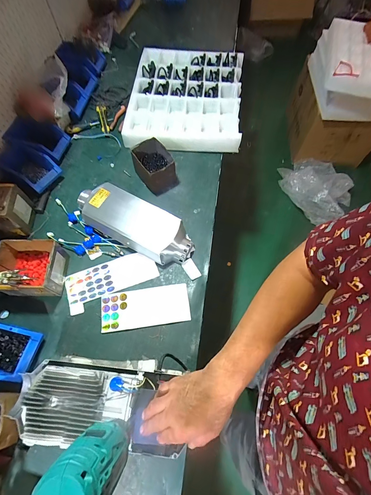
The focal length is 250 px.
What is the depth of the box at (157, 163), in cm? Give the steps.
Edge pixels: (139, 143), (169, 190)
True size ~ 18.6 cm
Apparent size = sqrt((169 - 139)**2 + (190 - 143)**2) = 56 px
Distance from the camera = focal length * true size / apparent size = 250 * 18.6 / 56 = 83.0 cm
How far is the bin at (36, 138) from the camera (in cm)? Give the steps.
Edge pixels: (10, 125), (68, 148)
True size ~ 22.2 cm
Apparent size = sqrt((68 - 10)**2 + (148 - 125)**2) = 62 px
Distance from the camera = focal length * true size / apparent size = 250 * 22.2 / 62 = 89.5 cm
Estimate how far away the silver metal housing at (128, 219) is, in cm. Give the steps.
Edge pixels: (79, 194), (191, 253)
True size ~ 39.0 cm
Apparent size = sqrt((191 - 79)**2 + (253 - 194)**2) = 127 px
Distance from the camera = focal length * true size / apparent size = 250 * 39.0 / 127 = 76.8 cm
